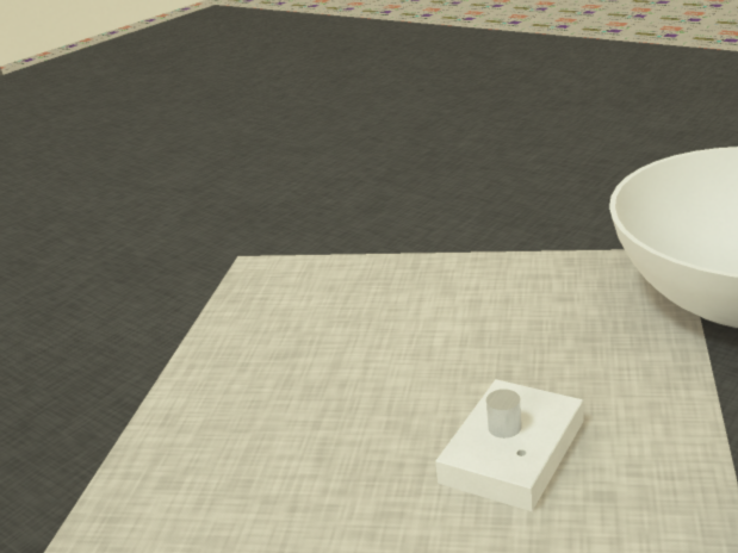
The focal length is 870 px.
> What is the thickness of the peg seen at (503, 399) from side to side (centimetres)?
1.6
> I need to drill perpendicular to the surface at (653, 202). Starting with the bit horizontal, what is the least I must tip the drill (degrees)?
26
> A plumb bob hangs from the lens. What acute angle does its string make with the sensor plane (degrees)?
29
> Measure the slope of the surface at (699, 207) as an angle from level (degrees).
55
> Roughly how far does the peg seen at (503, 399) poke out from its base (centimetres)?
1.6
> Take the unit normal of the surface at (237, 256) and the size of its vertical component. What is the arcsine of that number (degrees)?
88
